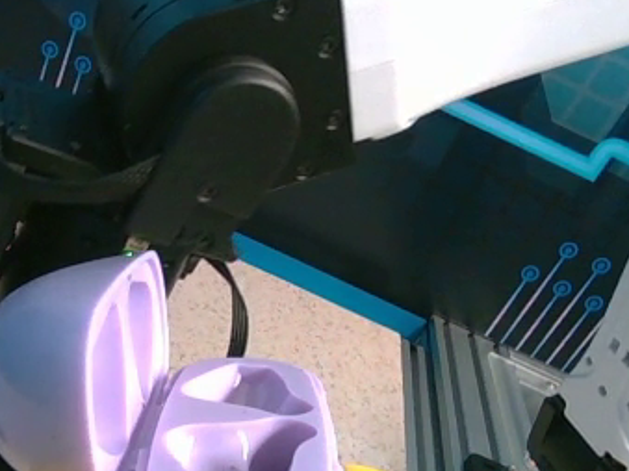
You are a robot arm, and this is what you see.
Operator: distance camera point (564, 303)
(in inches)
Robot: 31
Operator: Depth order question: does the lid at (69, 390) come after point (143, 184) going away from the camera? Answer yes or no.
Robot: No
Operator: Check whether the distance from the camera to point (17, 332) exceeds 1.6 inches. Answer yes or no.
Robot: Yes
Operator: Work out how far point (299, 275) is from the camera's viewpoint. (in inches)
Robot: 30
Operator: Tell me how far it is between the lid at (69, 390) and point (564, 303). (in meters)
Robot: 0.77
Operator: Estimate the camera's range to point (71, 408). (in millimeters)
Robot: 65
